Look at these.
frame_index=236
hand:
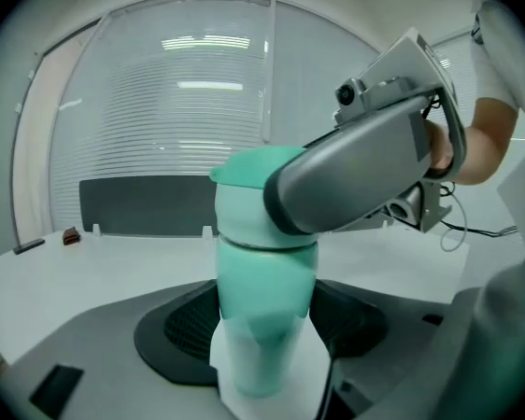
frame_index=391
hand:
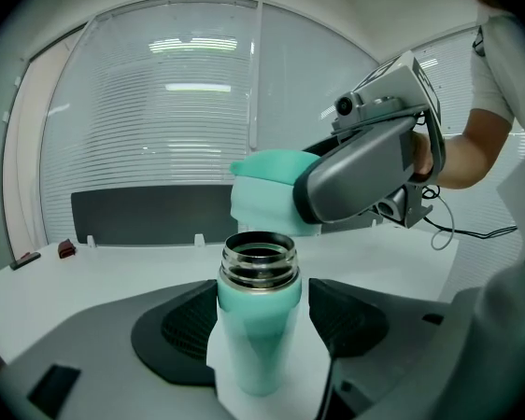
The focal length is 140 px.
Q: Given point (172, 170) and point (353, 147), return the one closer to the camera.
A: point (353, 147)
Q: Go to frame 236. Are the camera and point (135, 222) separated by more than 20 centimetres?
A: yes
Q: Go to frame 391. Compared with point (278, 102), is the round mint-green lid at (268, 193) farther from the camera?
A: no
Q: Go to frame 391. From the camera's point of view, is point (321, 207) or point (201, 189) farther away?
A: point (201, 189)
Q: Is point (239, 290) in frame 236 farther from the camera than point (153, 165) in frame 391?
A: no
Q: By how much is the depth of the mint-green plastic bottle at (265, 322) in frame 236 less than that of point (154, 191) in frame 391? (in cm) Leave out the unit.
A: 41.9
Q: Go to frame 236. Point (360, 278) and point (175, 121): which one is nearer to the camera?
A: point (360, 278)
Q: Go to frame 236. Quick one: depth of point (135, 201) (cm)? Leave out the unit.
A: 46.9
